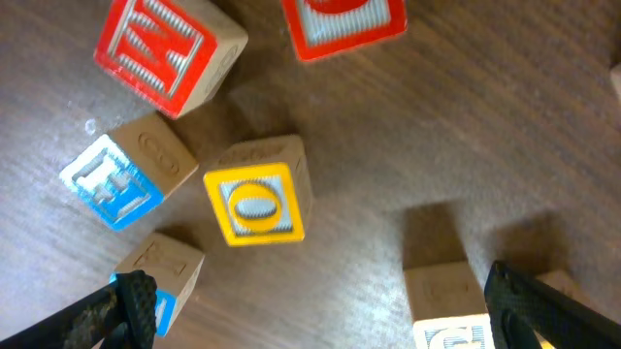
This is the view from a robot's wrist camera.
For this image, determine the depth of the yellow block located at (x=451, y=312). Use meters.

It's roughly 0.122 meters from the lens.

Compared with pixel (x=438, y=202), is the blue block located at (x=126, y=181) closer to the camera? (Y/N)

Y

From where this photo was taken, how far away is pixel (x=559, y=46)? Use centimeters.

I'd estimate 10.3 centimeters.

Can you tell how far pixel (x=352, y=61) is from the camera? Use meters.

0.113 meters, roughly.

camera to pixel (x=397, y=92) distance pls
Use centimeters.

11.6 centimeters.

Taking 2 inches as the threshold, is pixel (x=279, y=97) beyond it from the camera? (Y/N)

Y

